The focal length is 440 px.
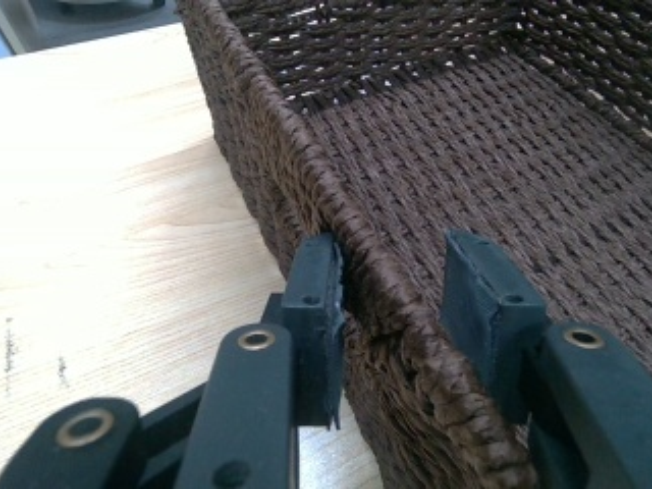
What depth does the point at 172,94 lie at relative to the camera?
13.13 inches

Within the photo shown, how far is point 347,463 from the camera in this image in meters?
0.170

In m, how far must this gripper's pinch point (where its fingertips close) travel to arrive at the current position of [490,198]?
0.164

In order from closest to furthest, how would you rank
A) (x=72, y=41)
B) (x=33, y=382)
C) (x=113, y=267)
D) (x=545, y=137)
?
(x=33, y=382) → (x=113, y=267) → (x=545, y=137) → (x=72, y=41)

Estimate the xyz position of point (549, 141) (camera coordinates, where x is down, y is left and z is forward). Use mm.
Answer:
(-67, -146, 280)

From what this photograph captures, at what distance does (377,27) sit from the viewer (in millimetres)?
291

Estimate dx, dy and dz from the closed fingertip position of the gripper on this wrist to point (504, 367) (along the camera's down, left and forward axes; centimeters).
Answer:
(1.4, -1.6, -3.6)

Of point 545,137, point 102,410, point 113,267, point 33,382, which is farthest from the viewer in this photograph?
point 545,137

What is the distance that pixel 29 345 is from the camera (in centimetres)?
20.7

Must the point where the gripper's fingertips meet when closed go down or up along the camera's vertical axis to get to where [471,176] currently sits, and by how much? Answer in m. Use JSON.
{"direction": "up", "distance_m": 0.049}

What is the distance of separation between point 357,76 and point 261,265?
6.36 inches

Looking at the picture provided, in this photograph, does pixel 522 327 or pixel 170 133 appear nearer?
pixel 522 327

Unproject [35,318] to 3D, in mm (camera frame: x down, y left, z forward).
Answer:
(35, 137, 215)

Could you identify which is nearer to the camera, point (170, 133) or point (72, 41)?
point (170, 133)

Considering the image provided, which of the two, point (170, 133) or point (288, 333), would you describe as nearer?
point (288, 333)

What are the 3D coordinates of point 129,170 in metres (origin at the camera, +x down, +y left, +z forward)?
(-0.046, 0.122, 0.281)

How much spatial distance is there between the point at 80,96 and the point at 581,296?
0.356m

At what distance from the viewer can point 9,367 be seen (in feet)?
0.657

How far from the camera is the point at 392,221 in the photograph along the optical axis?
24.3cm

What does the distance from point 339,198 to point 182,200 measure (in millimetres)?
187

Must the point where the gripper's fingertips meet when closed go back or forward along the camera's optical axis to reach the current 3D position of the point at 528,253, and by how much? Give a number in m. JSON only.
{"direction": "forward", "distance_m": 0.117}

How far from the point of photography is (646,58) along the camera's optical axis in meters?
0.259

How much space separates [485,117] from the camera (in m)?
0.296

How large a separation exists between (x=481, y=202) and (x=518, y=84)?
0.407 feet

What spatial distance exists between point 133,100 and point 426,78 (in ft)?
0.706

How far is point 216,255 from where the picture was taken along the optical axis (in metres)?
0.237

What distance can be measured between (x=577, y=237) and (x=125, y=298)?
0.784 ft
